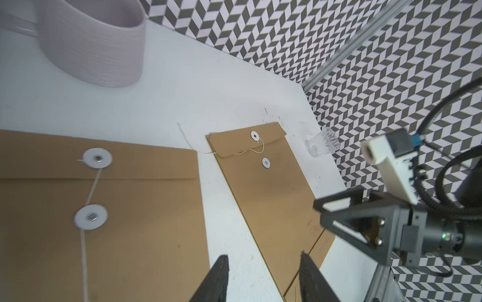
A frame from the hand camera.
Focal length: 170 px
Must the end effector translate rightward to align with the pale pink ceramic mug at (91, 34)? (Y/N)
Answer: N
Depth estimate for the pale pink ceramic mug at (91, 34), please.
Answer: From the lens, the pale pink ceramic mug at (91, 34) is about 0.180 m away.
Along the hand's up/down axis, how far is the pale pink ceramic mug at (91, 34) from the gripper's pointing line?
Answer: On the wrist cam picture, the pale pink ceramic mug at (91, 34) is away from where the fingers aim, vertically, by 0.121 m up.
